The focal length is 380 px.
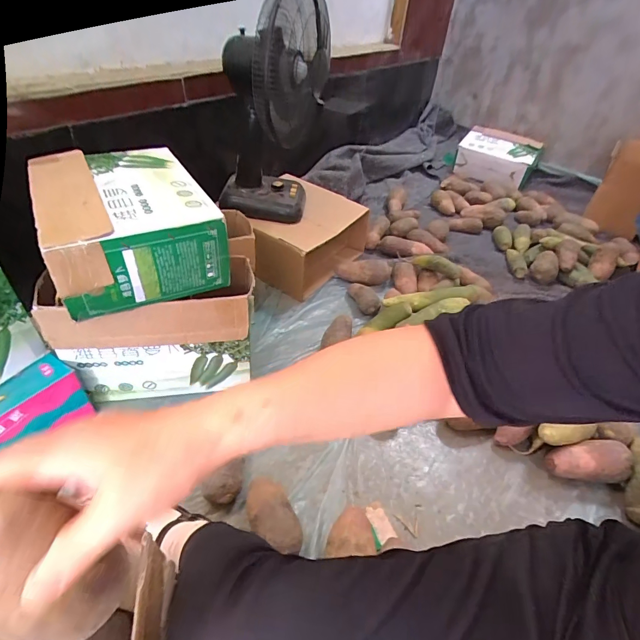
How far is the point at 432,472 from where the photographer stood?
2.501 ft

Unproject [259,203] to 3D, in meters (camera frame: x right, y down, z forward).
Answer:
(-0.178, -0.343, 1.133)

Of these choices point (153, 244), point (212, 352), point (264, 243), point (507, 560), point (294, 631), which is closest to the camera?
point (294, 631)

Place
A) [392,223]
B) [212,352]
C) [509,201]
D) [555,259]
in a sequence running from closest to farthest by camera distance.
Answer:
1. [212,352]
2. [555,259]
3. [392,223]
4. [509,201]

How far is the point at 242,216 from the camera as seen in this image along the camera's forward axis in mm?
968

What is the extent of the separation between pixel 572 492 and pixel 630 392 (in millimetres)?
705

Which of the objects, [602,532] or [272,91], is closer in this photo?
[602,532]

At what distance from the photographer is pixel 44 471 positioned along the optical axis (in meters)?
0.203

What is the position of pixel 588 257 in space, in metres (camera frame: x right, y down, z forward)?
(0.983, -0.229, 1.407)

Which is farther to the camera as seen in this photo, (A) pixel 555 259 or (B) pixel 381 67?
(B) pixel 381 67

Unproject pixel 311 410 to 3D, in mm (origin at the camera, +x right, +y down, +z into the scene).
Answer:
(-6, 59, 248)

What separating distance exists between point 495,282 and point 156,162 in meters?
1.031

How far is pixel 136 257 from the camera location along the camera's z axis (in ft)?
1.905

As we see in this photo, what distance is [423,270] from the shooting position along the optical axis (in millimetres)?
1202

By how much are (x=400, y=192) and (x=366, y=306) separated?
0.851 metres

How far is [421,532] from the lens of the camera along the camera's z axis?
26.68 inches

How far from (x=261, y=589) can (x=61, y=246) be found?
495 mm

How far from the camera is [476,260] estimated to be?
1336 millimetres

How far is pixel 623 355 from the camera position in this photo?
21.7 centimetres

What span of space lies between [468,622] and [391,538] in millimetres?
420

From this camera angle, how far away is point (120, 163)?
2.455 ft

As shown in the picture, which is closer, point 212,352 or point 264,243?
point 212,352

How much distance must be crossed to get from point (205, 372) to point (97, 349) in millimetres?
209
